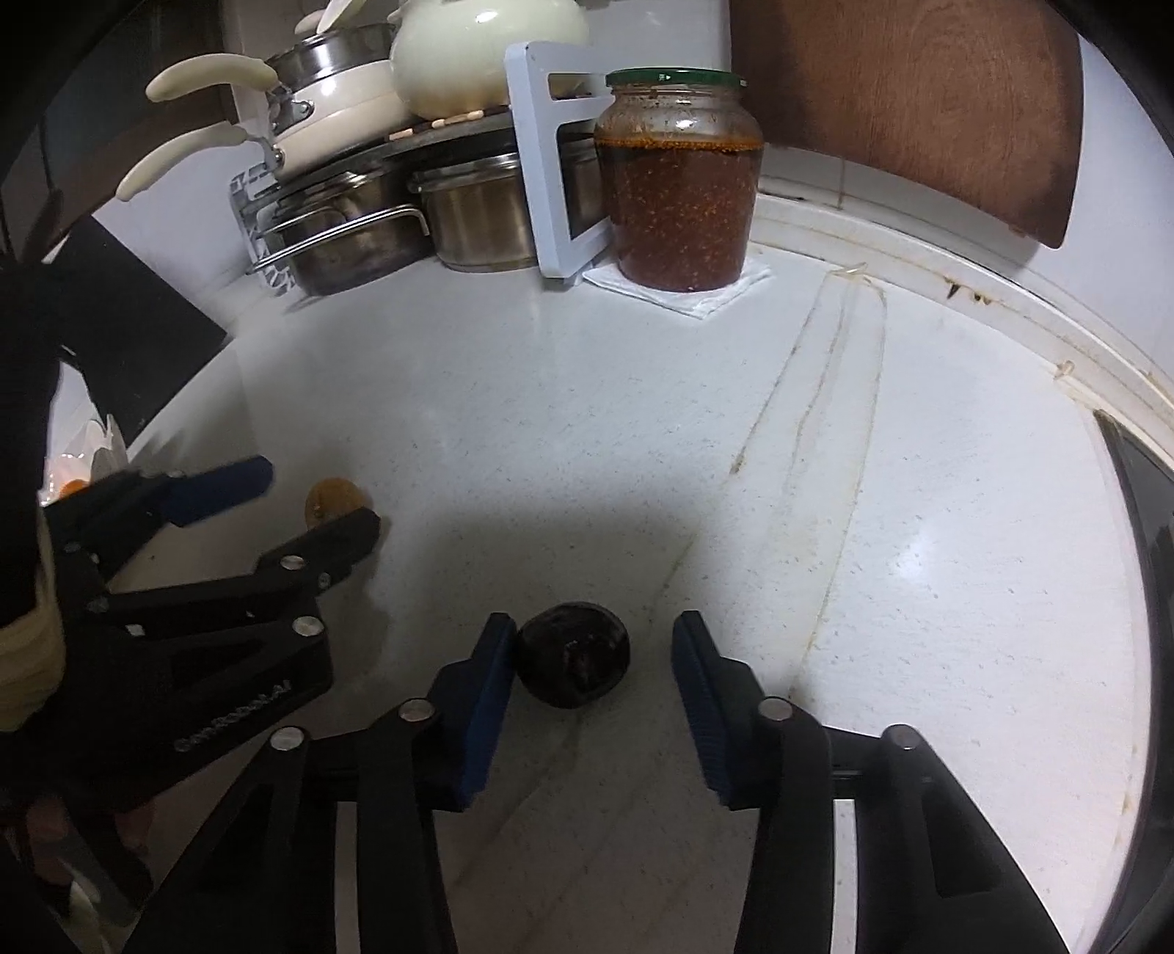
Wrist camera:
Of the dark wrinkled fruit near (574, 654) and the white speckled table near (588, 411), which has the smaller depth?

The dark wrinkled fruit

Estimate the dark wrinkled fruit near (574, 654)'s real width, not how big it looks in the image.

3 cm

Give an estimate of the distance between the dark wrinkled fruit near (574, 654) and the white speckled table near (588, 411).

12 cm

